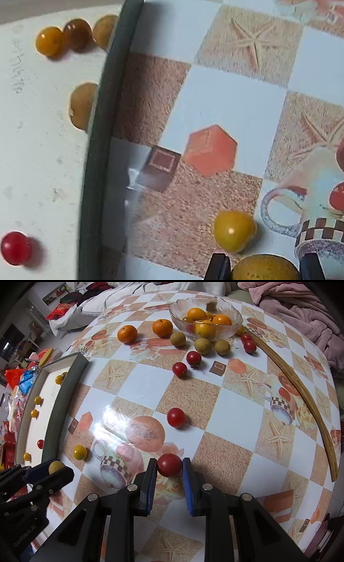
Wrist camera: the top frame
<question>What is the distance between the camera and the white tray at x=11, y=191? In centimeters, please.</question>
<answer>Around 19.0 centimeters.</answer>
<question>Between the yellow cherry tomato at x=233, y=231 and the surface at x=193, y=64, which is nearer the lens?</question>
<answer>The yellow cherry tomato at x=233, y=231.</answer>
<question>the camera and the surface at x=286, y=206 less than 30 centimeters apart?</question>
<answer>Yes.</answer>
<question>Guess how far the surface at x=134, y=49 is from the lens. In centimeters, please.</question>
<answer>Around 22.3 centimeters.</answer>
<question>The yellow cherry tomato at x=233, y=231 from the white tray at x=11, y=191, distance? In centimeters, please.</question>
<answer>Around 14.9 centimeters.</answer>
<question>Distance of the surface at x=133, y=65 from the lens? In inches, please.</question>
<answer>Around 8.6 inches.</answer>
